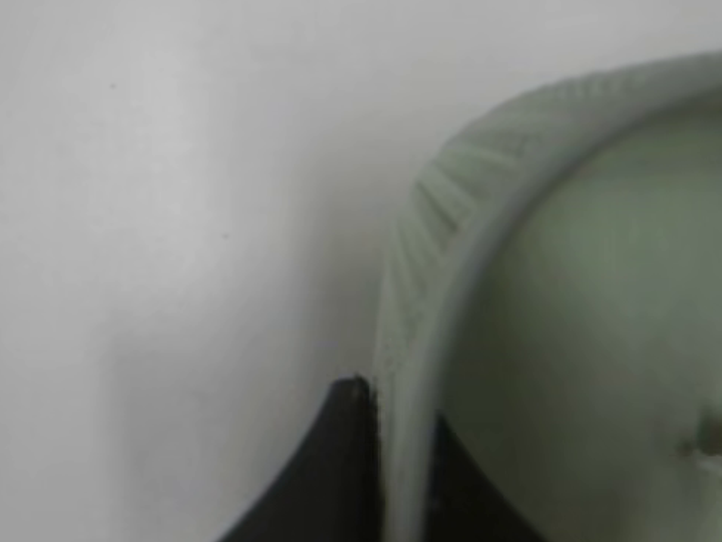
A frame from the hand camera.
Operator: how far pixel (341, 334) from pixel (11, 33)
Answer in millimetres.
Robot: It's about 109 mm.
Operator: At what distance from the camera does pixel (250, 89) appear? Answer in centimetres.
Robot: Close to 18.1 cm.
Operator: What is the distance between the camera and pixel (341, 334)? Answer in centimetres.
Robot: 19.6 cm from the camera.
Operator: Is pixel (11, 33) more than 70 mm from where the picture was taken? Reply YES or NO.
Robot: YES.
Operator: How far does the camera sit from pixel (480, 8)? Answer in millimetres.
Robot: 182 mm.
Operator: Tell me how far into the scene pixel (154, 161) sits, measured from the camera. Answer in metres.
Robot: 0.182 m.
